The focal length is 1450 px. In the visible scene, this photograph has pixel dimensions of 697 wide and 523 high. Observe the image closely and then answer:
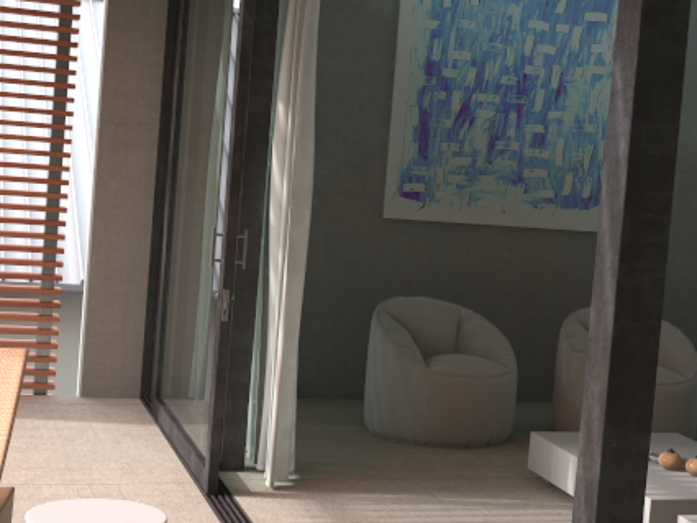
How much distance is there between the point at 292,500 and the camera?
23.0 feet

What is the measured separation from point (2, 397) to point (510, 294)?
4.87m

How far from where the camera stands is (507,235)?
9.97 meters

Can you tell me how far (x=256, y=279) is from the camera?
7.47 metres

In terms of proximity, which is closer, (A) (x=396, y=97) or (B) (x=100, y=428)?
(B) (x=100, y=428)

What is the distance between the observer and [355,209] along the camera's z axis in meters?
9.67

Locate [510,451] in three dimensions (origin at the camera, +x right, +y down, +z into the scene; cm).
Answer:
(95, 111, 845)

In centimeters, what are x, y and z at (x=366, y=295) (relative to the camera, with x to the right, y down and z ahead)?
(13, 23, 975)

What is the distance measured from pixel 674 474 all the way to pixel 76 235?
7.07 m

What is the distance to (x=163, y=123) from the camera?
9.29 metres

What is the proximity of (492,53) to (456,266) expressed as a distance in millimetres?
1472

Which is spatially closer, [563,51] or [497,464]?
[497,464]

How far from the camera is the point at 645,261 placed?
10.5 ft

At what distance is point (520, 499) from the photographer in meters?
7.32

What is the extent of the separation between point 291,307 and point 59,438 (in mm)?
1743

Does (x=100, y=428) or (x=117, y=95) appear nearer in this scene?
(x=100, y=428)

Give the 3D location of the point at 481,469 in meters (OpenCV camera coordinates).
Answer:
(0.73, 1.14, 7.94)

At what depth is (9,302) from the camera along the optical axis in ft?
30.3

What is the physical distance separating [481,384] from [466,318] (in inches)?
29.4

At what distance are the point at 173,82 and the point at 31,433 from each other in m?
2.41

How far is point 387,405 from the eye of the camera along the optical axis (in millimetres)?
8533

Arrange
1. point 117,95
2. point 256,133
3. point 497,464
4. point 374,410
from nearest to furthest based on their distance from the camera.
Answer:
point 256,133, point 497,464, point 374,410, point 117,95

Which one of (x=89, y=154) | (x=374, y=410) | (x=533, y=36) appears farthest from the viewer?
(x=89, y=154)
